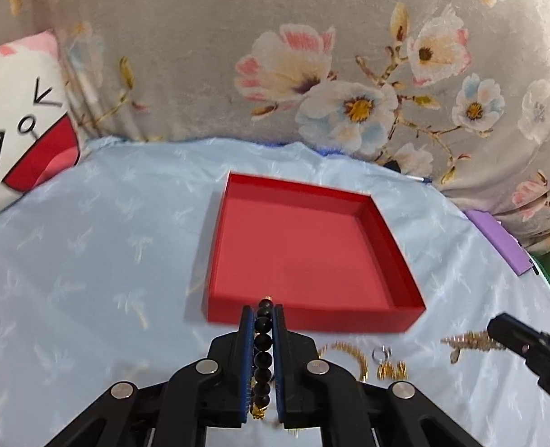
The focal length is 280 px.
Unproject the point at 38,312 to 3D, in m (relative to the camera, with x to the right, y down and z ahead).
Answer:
(-0.256, 0.092, 0.208)

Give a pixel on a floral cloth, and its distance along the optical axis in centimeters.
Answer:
[307,60], 46.4 centimeters

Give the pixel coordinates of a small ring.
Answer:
(380,353)

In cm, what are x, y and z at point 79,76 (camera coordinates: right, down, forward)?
(-40.7, -32.4, 41.9)

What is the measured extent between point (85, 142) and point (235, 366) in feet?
2.016

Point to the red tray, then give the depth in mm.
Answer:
(393, 259), 365 mm

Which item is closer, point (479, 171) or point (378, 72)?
point (378, 72)

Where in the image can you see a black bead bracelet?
[263, 349]

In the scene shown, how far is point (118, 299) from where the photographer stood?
0.259 meters

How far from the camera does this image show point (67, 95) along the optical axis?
0.415 m

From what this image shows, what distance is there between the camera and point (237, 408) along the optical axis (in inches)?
2.24

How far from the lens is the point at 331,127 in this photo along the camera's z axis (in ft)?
1.909

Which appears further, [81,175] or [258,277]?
[81,175]

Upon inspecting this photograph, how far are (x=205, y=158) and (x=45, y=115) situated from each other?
32.8cm

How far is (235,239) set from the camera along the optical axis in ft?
1.238

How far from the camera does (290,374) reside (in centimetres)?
6.9

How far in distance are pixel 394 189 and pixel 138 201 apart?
495 mm

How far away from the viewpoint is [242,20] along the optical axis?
1.297 feet

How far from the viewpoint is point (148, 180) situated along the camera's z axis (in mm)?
430

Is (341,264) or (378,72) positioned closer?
(341,264)

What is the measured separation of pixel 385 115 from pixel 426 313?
0.428 metres
